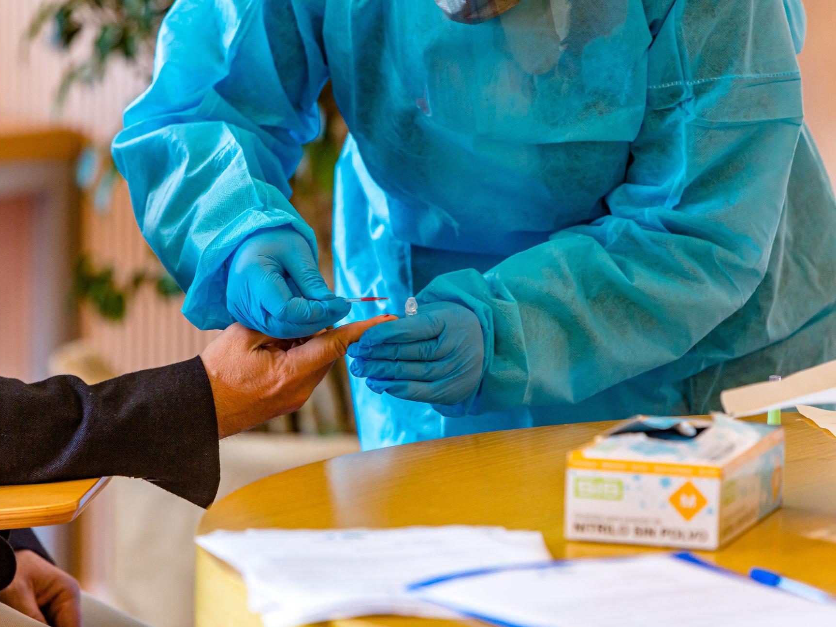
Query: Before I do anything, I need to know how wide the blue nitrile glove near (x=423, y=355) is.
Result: About 0.3 ft.
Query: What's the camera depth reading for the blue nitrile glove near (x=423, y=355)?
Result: About 5.2 ft.
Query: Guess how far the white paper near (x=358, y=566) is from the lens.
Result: About 3.8 ft.
